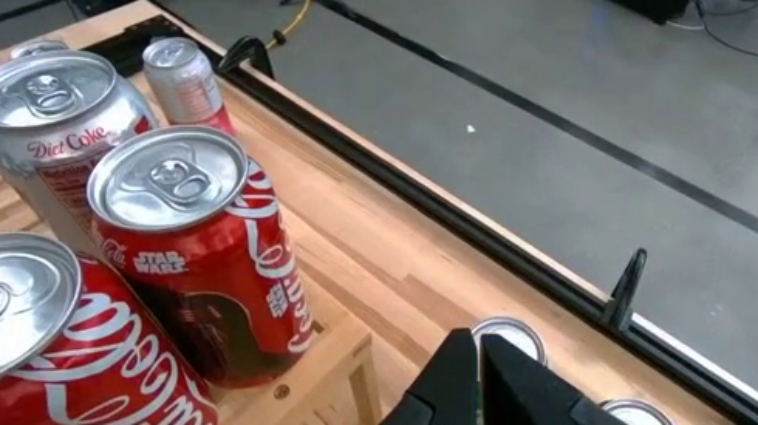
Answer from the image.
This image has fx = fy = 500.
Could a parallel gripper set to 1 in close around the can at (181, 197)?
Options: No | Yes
No
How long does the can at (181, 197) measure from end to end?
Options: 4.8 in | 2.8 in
4.8 in
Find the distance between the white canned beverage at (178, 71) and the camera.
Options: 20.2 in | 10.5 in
20.2 in
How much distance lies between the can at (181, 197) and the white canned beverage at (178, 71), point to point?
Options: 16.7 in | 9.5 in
16.7 in
